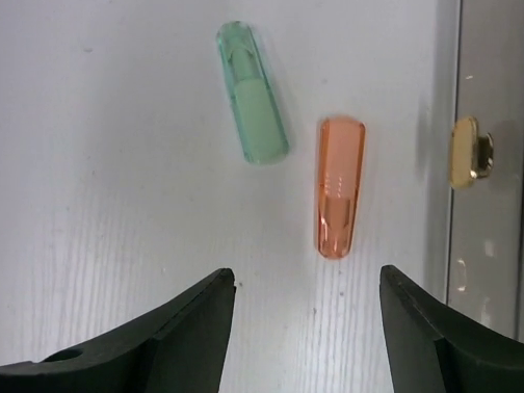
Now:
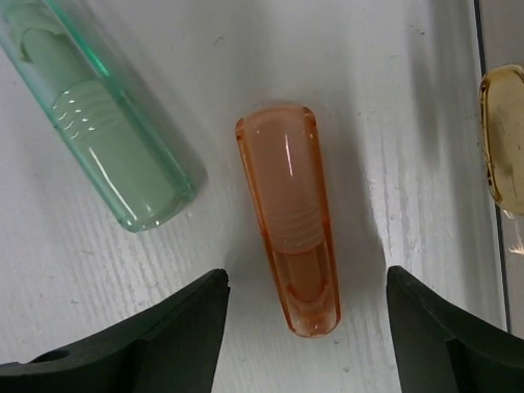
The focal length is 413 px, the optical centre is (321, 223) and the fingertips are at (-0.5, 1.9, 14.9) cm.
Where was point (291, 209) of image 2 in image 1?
[340, 175]
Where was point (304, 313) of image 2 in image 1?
[329, 238]
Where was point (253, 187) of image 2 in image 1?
[321, 157]
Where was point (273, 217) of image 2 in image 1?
[329, 177]
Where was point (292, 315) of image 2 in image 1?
[322, 238]
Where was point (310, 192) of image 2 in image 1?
[352, 170]
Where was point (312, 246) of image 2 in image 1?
[345, 199]
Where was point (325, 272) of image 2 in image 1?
[348, 218]
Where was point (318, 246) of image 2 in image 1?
[348, 201]
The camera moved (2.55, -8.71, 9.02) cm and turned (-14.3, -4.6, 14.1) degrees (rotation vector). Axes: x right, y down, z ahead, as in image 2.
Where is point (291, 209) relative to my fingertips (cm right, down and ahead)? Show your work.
Match in image 1: (340, 175)
Lens distortion: small
With the camera's turn undone = (340, 175) rotated by (14.3, 4.6, -14.1) degrees = (349, 58)
Shift in y = 58 − 209 = -151 px
Pixels from centre = 58 − 223 = -165 px
Depth = (focal length × move down − pixels from centre × move ahead) / shift = (413 × (-8.71) − (-165) × 9.02) / (-151) = (-3597.23 − (-1488.3)) / (-151) = -2108.93 / (-151) = 14.0 cm
Right of the camera = (x − centre x) × depth / focal length = (291 − 321) × 14.0 / 413 = -1.0 cm
Down from the camera = (y − centre y) × depth / focal length = (209 − 223) × 14.0 / 413 = -0.5 cm
From the fingertips = (right, down, depth) − fingertips = (-1.0, -0.5, 14.0) − (-0.5, 1.9, 14.9) = (-0.5, -2.4, -0.9) cm
Would the fingertips close on that exact spot? no
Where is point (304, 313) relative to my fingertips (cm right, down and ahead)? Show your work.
Match in image 1: (329, 238)
Lens distortion: small
With the camera's turn undone = (329, 238) rotated by (14.3, 4.6, -14.1) degrees = (353, 128)
Shift in y = 128 − 313 = -185 px
Pixels from centre = 128 − 223 = -95 px
Depth = (focal length × move down − pixels from centre × move ahead) / shift = (413 × (-8.71) − (-95) × 9.02) / (-185) = (-3597.23 − (-856.9)) / (-185) = -2740.33 / (-185) = 14.8 cm
Right of the camera = (x − centre x) × depth / focal length = (304 − 321) × 14.8 / 413 = -0.6 cm
Down from the camera = (y − centre y) × depth / focal length = (313 − 223) × 14.8 / 413 = 3.2 cm
From the fingertips = (right, down, depth) − fingertips = (-0.6, 3.2, 14.8) − (-0.5, 1.9, 14.9) = (-0.1, 1.3, -0.1) cm
Would the fingertips close on that exact spot? yes
